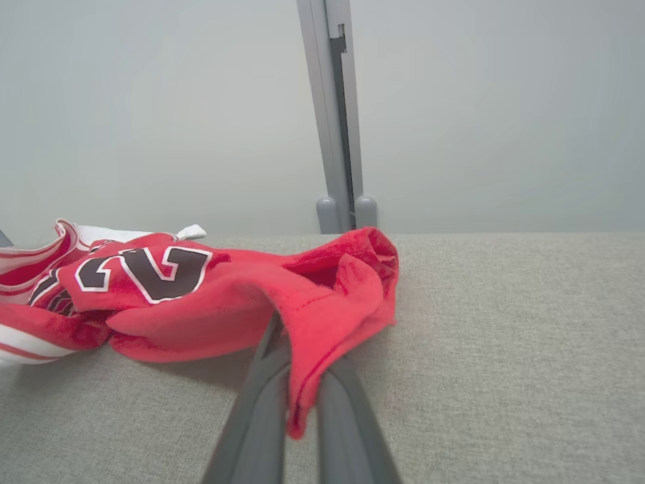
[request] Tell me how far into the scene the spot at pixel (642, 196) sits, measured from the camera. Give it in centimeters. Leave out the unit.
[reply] 54.2
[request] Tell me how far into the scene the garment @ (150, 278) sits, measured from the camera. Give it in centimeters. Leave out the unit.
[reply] 20.9
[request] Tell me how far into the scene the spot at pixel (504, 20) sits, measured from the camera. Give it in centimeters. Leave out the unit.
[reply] 45.4
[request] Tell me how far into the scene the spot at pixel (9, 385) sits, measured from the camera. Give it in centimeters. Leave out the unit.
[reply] 22.3
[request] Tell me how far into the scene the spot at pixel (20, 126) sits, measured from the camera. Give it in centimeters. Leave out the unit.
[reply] 66.8
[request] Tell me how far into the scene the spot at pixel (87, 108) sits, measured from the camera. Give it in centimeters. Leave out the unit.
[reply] 62.3
